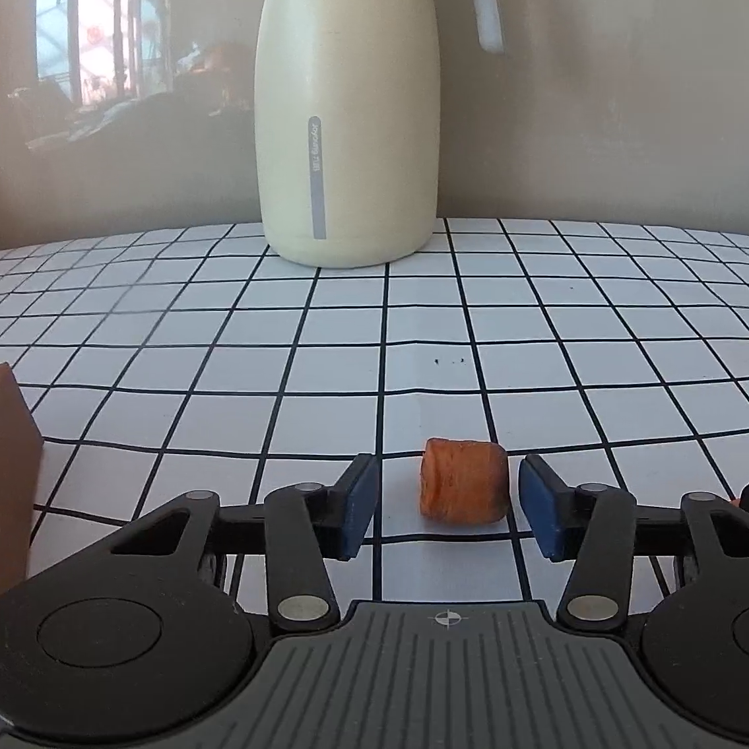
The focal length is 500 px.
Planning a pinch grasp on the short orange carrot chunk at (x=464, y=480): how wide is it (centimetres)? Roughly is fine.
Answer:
Approx. 3 centimetres.
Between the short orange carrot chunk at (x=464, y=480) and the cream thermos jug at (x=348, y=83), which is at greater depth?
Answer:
The cream thermos jug.
